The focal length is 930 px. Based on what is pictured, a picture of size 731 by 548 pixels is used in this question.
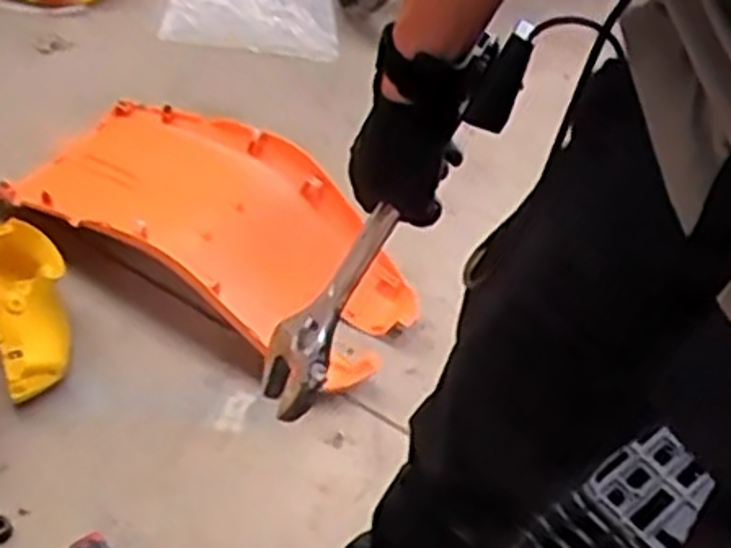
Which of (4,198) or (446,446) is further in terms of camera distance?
(4,198)

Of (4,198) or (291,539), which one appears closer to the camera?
(291,539)

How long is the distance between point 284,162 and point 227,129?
0.12 metres

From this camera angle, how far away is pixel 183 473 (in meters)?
1.21

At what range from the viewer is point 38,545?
1.13m

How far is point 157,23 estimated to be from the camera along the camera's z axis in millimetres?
1855

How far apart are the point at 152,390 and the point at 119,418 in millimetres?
56

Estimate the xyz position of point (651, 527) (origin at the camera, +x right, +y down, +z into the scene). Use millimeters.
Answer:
(317, 281, 1031)

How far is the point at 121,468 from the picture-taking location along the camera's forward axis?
1.19 m

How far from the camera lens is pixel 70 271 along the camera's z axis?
1248 millimetres

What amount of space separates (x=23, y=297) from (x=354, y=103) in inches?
33.23

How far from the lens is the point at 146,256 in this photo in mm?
1318

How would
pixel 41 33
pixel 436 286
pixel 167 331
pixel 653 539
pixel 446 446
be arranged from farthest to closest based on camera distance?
pixel 41 33
pixel 436 286
pixel 167 331
pixel 653 539
pixel 446 446

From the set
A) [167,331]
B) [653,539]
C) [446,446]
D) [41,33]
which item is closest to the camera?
[446,446]

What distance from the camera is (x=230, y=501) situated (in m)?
1.19

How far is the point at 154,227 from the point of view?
4.250 feet

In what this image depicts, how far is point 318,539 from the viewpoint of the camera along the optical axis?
3.889 feet

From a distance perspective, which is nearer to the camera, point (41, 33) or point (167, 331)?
point (167, 331)

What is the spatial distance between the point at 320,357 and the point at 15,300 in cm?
70.6

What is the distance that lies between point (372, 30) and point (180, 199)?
0.81m

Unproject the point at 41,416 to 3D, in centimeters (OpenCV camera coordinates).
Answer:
(-42.2, 18.6, 121.4)

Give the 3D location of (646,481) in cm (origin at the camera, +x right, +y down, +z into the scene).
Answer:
(32.3, 23.9, 107.0)

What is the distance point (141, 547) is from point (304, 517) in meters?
0.20
